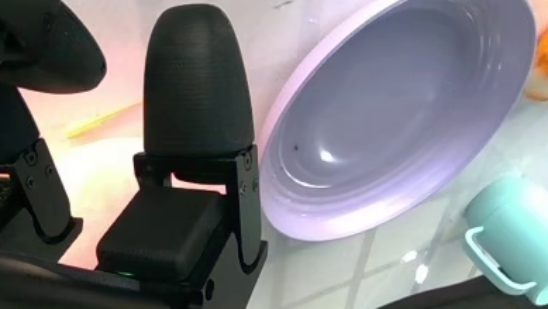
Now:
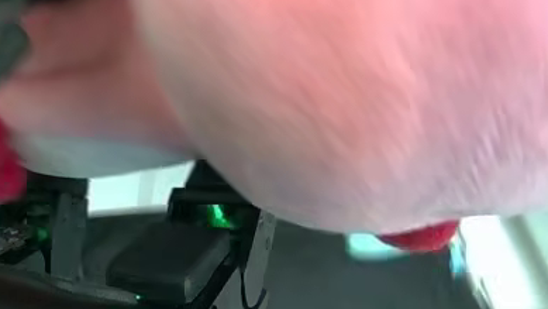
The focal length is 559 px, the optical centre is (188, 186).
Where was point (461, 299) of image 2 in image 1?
out of view
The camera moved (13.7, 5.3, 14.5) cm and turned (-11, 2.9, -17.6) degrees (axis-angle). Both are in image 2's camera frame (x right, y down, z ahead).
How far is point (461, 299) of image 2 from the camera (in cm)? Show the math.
Same point in image 1: out of view, so can't triangulate
Depth ≈ 91.7 cm
